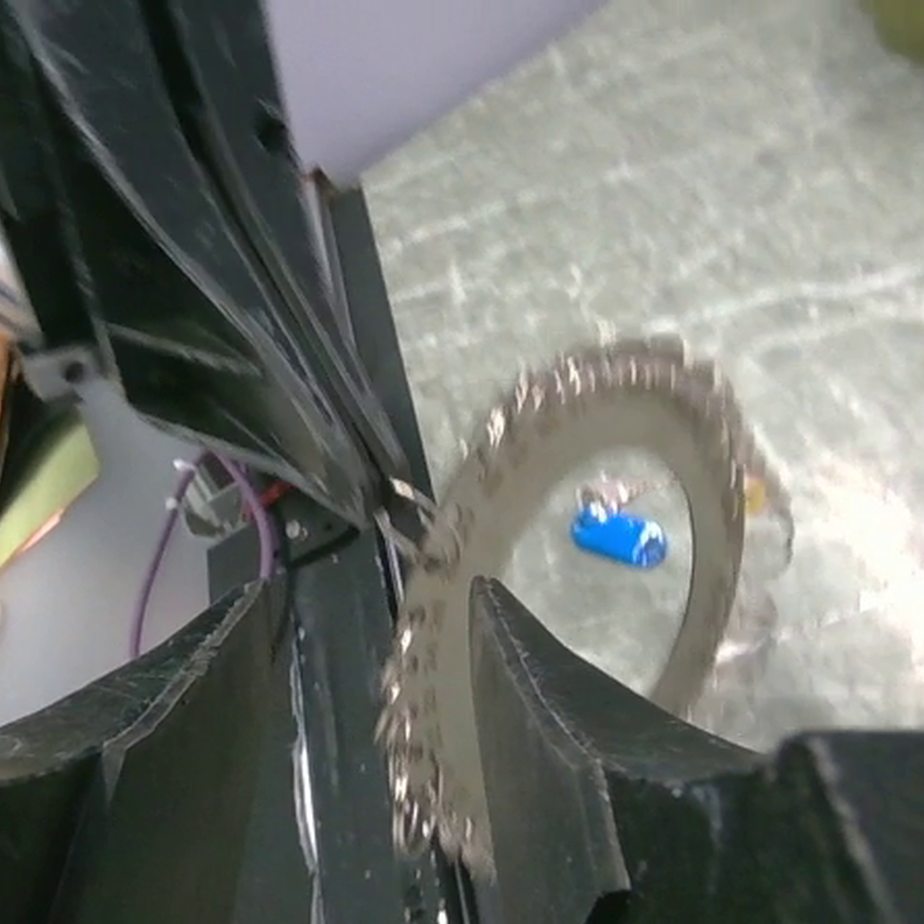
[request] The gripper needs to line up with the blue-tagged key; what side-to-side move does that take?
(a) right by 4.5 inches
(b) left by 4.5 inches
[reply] (a)
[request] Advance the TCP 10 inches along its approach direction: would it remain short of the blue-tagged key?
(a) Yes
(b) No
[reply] (b)
